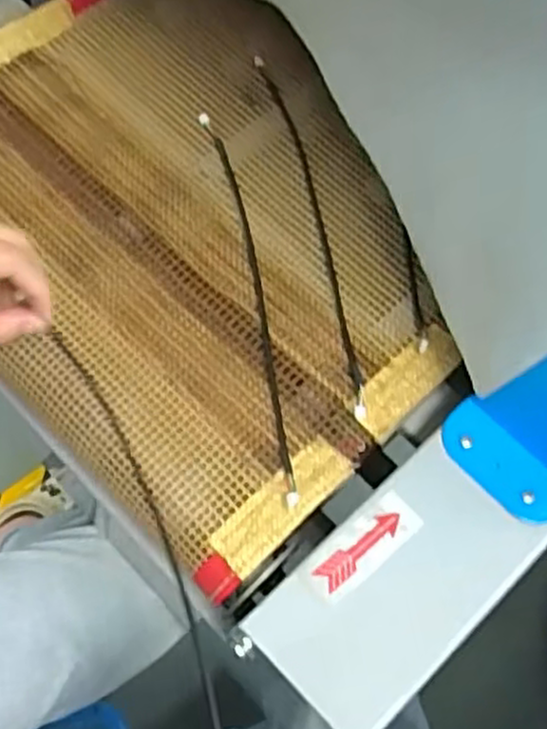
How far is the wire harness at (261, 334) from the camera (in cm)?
46.2
